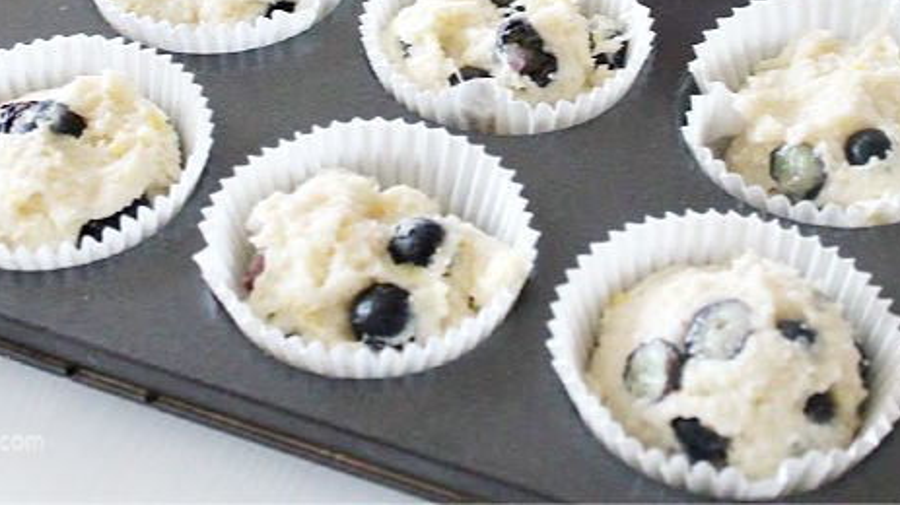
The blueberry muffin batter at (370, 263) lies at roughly nineteen inches from the camera.
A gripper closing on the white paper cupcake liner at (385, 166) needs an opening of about three inches.
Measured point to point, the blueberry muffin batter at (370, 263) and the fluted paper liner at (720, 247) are three inches apart.
